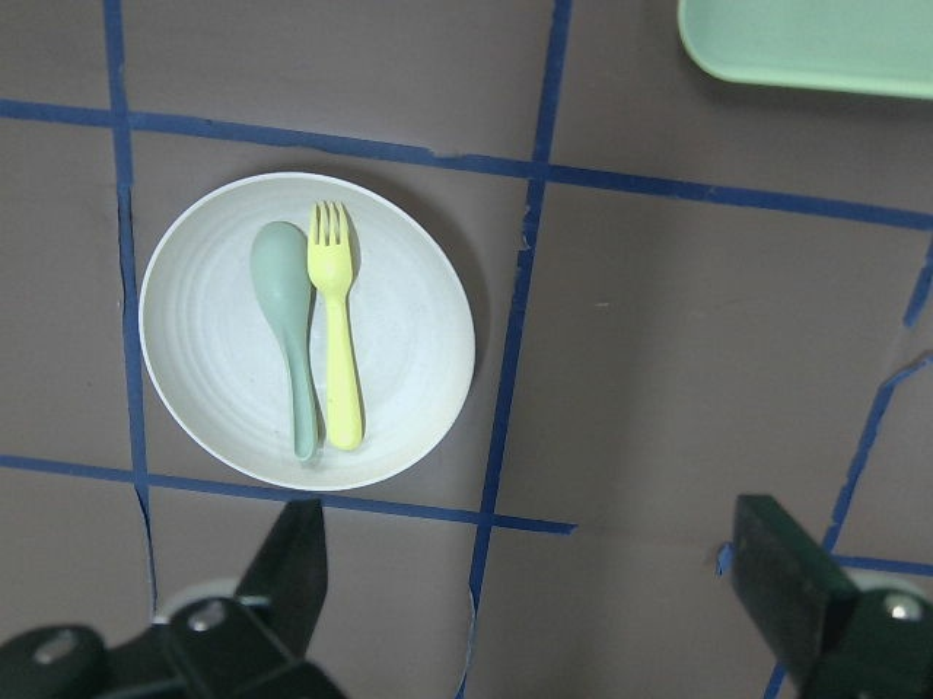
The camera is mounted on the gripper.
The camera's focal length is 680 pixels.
Measured across, the plate at <215, 364> comes to 8 in.
The distance separating the fork at <328, 239> and the grey-green spoon at <280, 246> is roughly 1 in.
